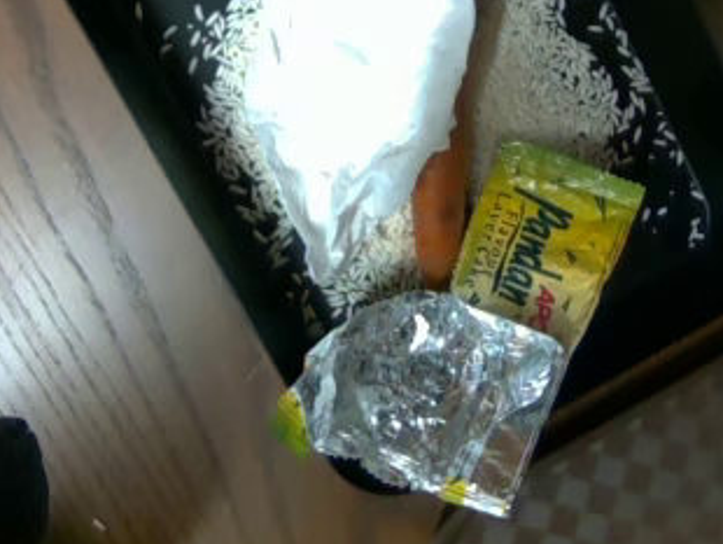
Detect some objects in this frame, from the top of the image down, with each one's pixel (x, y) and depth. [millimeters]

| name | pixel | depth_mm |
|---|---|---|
| yellow snack wrapper | [546, 232] | 274 |
| crumpled aluminum foil | [441, 395] | 258 |

